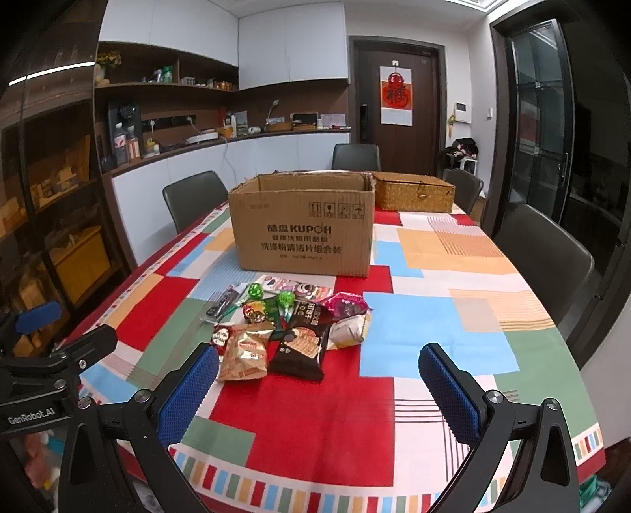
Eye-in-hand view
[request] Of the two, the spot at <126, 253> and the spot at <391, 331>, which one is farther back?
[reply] Of the two, the spot at <126, 253> and the spot at <391, 331>, the farther is the spot at <126, 253>.
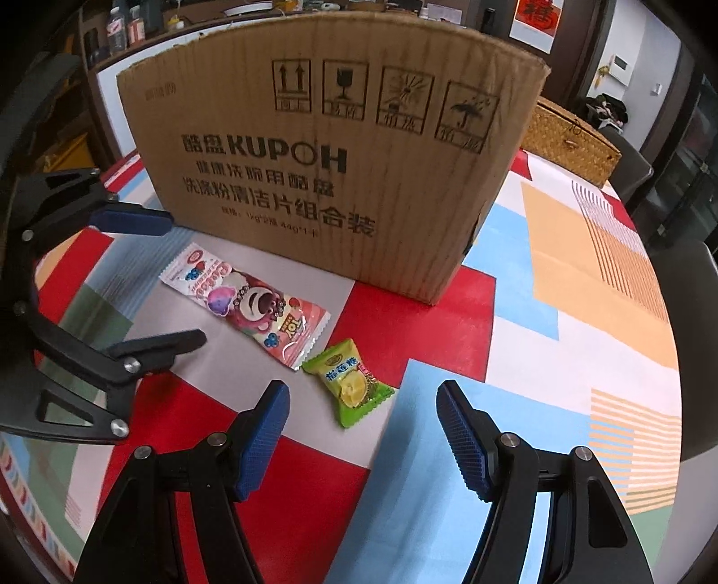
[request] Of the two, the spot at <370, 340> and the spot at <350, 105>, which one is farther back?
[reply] Of the two, the spot at <370, 340> and the spot at <350, 105>, the farther is the spot at <370, 340>.
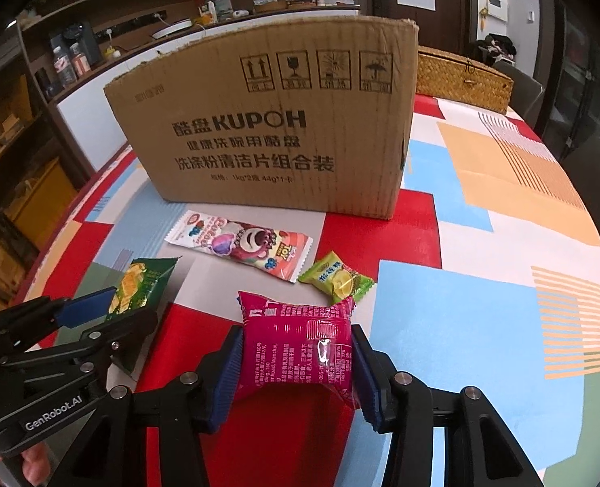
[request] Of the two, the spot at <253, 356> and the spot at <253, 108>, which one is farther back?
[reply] Of the two, the spot at <253, 356> and the spot at <253, 108>, the farther is the spot at <253, 108>.
